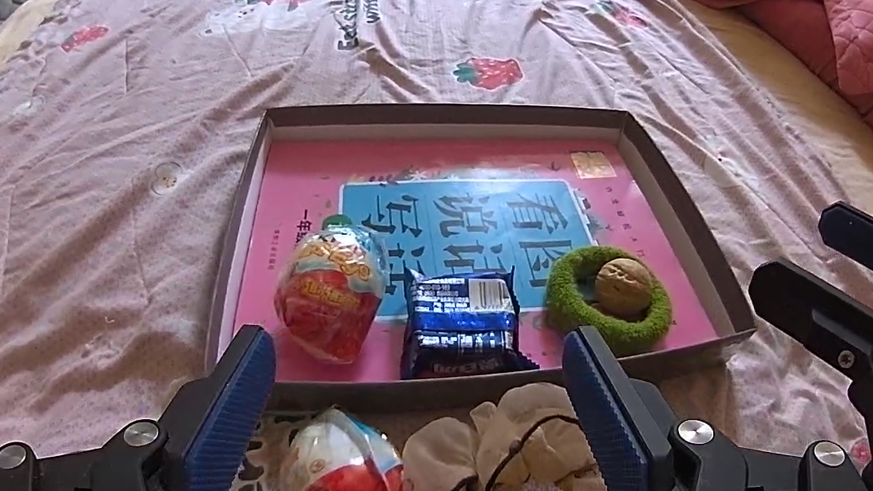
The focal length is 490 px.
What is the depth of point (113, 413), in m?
0.211
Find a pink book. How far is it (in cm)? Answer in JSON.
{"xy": [303, 176], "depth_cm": 35.2}
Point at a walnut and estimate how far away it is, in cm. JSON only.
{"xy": [623, 283], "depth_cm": 26.1}
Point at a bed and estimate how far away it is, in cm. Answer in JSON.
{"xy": [111, 134], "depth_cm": 36.4}
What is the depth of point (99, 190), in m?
0.319
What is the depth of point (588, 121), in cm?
39.8
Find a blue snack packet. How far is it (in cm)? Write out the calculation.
Location: (459, 322)
Endpoints: (406, 326), (518, 326)
Apparent size = 518 − 406 = 112 px
Real size ≈ 5.6 cm
Depth = focal length × real size ÷ apparent size = 490 × 5.6 ÷ 112 = 24.5 cm
